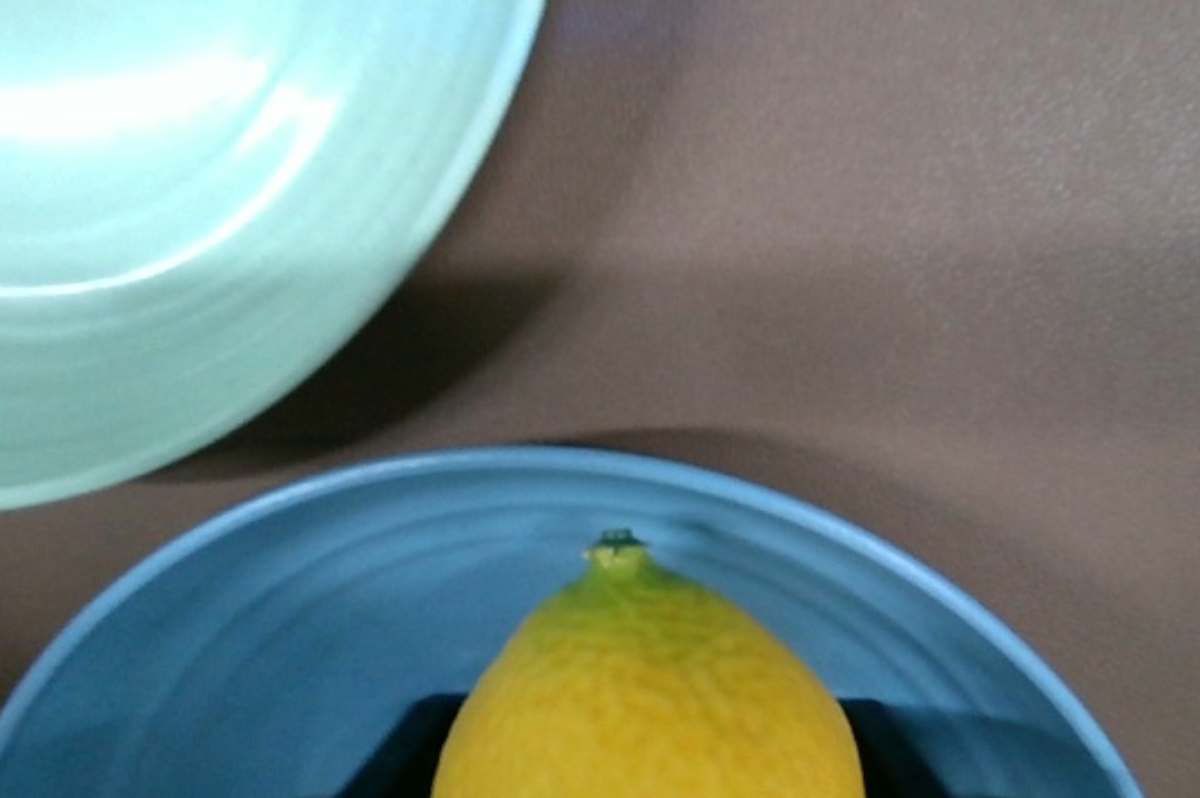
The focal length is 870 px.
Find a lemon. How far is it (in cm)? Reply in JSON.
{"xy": [650, 772], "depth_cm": 9.4}
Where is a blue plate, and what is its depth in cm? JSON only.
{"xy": [224, 687], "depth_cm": 14.6}
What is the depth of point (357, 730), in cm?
15.4
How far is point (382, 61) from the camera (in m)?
0.12
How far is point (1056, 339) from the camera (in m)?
0.13
